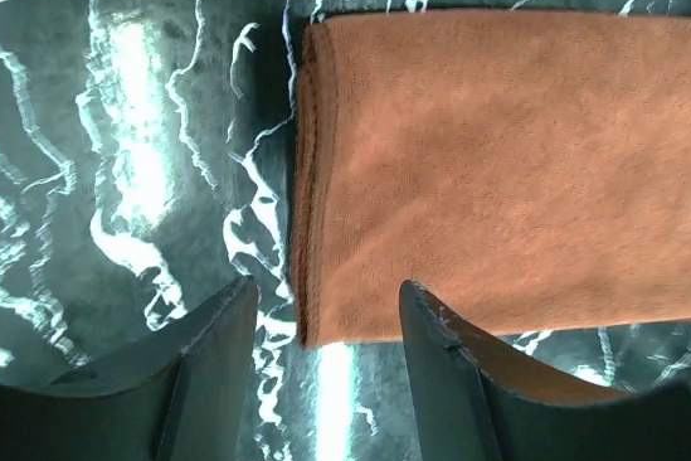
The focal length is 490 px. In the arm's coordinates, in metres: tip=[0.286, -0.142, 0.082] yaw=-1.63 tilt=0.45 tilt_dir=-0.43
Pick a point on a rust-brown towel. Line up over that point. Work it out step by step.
Rust-brown towel: pixel (531, 164)
Spot straight below the gripper: (304, 213)
Offset right in the picture: about 0.096 m
Offset up in the picture: about 0.019 m
Picture right, in the arm's axes = (cos(yaw), sin(yaw)) = (cos(-1.63), sin(-1.63)) = (-0.059, -0.998)
Picture up, in the arm's axes = (-sin(yaw), cos(yaw)) = (0.998, -0.059)
Move = offset right * picture right + offset up * picture up = 0.096 * (-0.059, -0.998) + 0.019 * (0.998, -0.059) = (0.013, -0.097) m
New position = tip + move = (0.286, -0.142) + (0.013, -0.097) = (0.299, -0.239) m
Distance to move = sqrt(0.013^2 + (-0.097)^2) = 0.098 m
Already lined up (within 0.02 m)? 0.098 >= 0.02, so no
